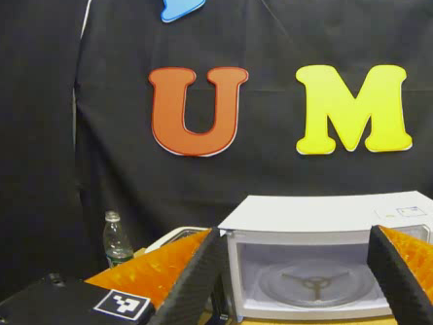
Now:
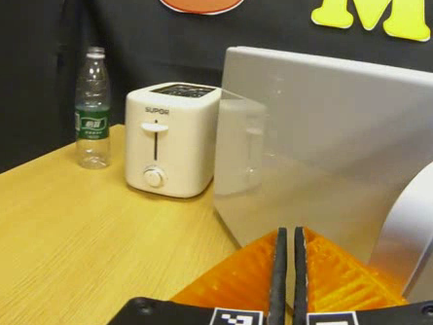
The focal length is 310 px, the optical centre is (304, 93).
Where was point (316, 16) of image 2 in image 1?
[301, 146]
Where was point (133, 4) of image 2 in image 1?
[137, 149]
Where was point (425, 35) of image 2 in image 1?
[408, 143]
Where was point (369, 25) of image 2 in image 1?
[351, 146]
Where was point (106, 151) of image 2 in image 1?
hidden
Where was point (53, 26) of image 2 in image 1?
[69, 168]
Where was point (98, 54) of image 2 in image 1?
[115, 221]
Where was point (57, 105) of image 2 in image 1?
[87, 233]
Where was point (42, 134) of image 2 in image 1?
[77, 257]
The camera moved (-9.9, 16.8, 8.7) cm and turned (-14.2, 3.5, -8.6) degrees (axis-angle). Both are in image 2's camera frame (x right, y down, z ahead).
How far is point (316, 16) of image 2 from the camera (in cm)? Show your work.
In image 1: (301, 146)
Lens distortion: too large to triangulate
Estimated depth ≈ 80.1 cm
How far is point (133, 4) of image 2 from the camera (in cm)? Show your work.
In image 1: (137, 149)
Lens distortion: too large to triangulate
Estimated depth ≈ 69.3 cm
